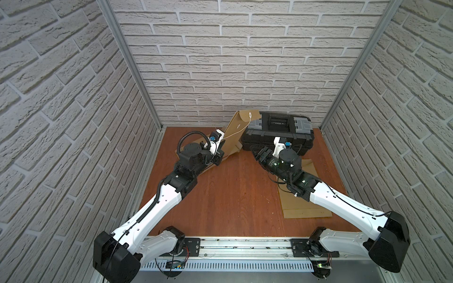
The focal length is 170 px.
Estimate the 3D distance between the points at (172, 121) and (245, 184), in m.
0.703
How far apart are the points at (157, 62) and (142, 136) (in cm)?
44.0
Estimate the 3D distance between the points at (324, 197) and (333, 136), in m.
0.805
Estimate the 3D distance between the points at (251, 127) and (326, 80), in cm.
51.9
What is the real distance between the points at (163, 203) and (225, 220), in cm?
44.1
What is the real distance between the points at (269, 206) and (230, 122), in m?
0.511
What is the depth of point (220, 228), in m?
0.810
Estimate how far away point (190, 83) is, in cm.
101.6
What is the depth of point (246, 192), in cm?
92.5
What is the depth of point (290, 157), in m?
0.554
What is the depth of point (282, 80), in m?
0.999
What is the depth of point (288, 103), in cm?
112.9
